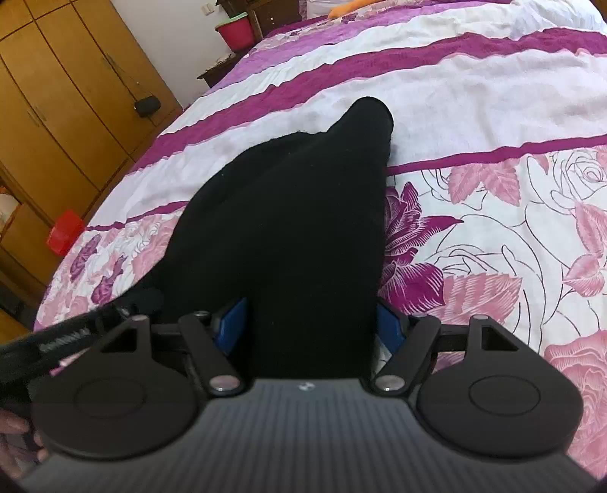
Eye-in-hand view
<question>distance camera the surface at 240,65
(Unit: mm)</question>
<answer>1100 mm.</answer>
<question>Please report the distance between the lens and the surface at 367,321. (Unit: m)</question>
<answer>0.121 m.</answer>
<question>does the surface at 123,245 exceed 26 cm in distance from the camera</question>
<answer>Yes.</answer>
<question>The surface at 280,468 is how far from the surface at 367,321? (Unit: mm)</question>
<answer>93 mm.</answer>
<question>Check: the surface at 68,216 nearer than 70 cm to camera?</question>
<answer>No.</answer>
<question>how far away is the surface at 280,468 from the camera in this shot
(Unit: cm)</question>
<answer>3.4 cm.</answer>
